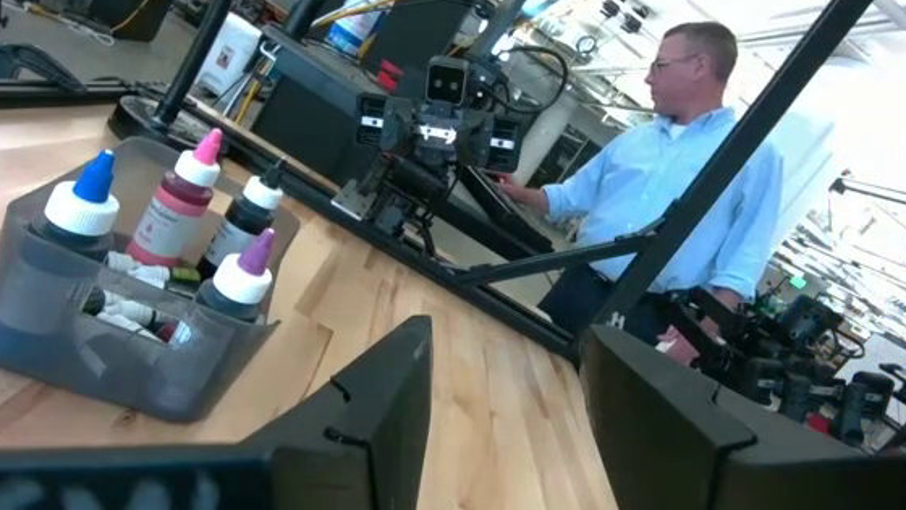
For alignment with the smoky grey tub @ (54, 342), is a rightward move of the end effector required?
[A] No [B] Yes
A

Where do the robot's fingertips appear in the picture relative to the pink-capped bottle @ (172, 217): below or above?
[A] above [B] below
B

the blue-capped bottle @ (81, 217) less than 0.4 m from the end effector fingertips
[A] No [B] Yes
B

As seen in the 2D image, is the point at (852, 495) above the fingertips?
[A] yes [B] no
B

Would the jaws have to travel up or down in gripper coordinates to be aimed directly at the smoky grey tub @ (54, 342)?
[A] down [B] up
A

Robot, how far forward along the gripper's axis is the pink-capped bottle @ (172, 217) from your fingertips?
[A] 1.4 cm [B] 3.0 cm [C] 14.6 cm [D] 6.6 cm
C

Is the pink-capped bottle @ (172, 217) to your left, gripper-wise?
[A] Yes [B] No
A

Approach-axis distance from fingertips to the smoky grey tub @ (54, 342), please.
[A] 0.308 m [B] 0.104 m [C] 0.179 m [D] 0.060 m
B

